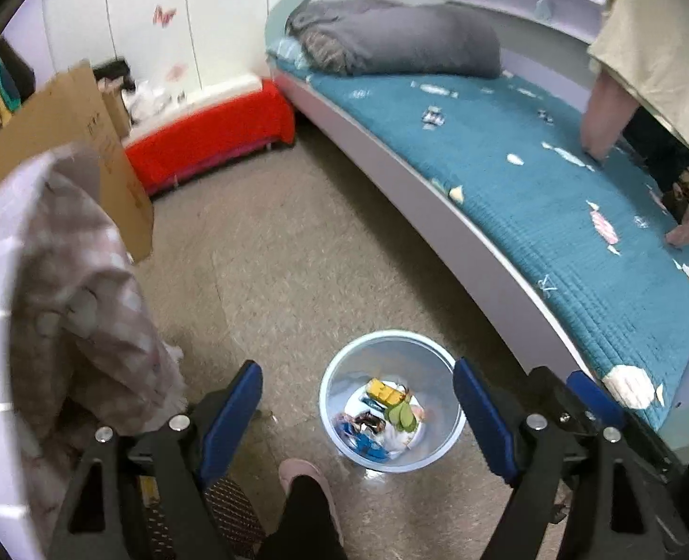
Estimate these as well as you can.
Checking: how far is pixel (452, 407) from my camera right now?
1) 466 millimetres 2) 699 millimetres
1)
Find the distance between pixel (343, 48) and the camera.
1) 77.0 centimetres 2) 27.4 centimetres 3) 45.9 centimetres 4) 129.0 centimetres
1)
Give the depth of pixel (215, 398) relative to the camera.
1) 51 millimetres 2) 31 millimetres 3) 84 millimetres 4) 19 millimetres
3)
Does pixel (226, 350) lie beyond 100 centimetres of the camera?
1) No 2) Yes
1)
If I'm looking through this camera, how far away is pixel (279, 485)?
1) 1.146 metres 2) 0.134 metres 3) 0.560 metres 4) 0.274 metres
3)
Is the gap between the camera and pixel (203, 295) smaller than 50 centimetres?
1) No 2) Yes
1)
